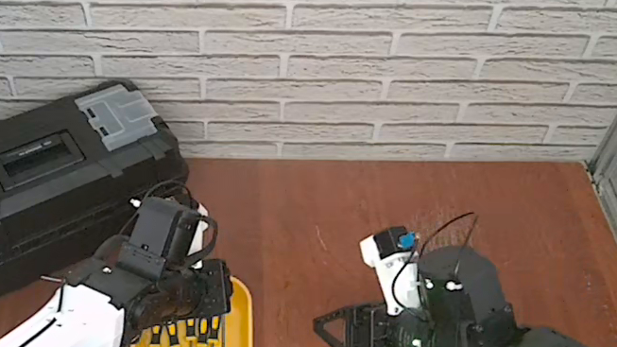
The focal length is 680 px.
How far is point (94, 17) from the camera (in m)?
1.05
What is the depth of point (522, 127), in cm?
120.6
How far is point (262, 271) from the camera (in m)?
1.09
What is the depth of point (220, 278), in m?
0.79
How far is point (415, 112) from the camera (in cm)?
120.1
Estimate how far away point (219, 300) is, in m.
0.78
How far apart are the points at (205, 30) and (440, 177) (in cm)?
49.1
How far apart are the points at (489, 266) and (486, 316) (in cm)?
4.6
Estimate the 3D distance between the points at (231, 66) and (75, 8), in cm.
26.0
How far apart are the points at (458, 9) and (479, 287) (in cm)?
58.9
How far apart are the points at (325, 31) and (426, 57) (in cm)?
18.0
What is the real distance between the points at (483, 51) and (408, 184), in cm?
25.2
